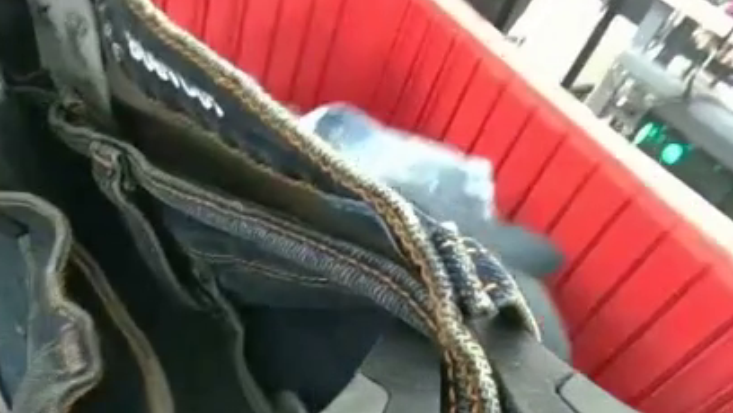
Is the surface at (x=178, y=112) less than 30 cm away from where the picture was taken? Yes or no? yes
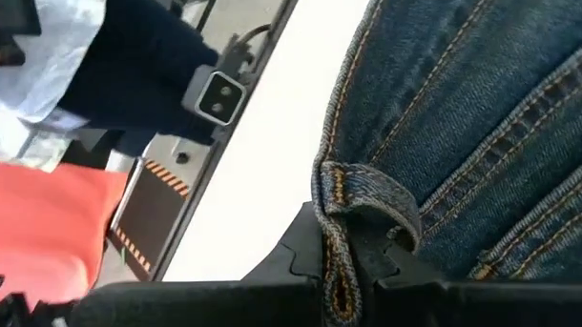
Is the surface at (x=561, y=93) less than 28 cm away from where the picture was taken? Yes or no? yes
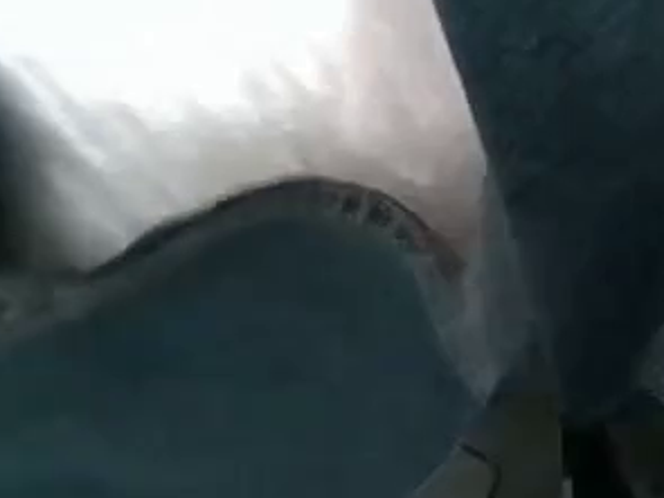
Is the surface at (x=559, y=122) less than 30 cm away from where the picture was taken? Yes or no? yes
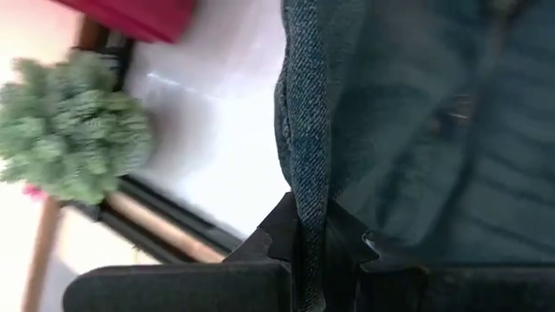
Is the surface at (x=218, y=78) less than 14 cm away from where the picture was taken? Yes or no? no
